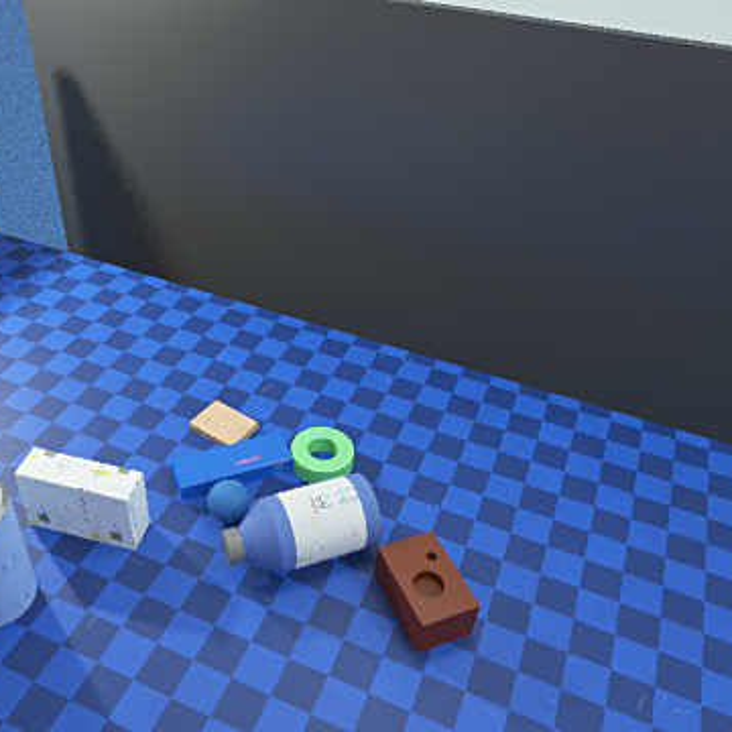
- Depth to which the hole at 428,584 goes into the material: 1.1 cm
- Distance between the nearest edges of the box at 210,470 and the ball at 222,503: 1.1 cm
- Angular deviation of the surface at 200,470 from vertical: 89 degrees
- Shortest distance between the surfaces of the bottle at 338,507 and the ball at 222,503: 1.4 cm
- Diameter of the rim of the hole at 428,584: 2.6 cm
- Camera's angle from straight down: 51 degrees
